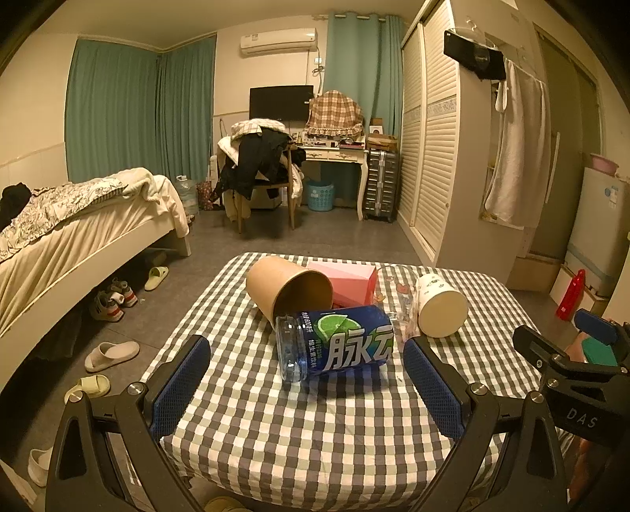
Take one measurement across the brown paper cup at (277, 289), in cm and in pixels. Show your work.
True size: about 9.1 cm
Opposite edges: (252, 299), (322, 273)
Size in the image = sqrt((322 - 252)^2 + (299 - 273)^2) = 75 px
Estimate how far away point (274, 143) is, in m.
1.46
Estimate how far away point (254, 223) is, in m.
2.21
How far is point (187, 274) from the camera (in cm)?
139.2
